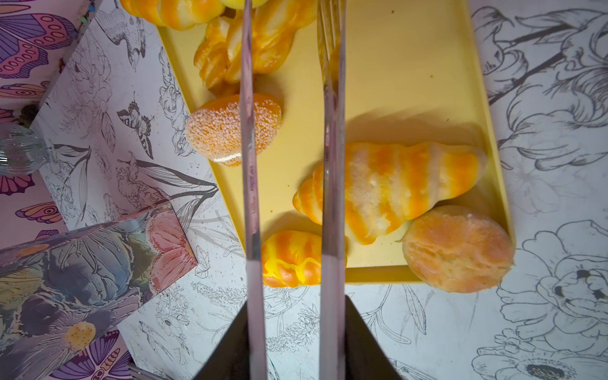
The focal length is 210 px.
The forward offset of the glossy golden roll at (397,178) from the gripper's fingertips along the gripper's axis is 0.075m.
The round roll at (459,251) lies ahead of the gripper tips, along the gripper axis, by 0.052m.
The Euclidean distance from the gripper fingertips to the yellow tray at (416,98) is 0.162m.
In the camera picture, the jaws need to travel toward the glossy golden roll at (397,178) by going up.
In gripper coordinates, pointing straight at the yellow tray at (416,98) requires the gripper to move up.
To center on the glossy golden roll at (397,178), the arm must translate right.
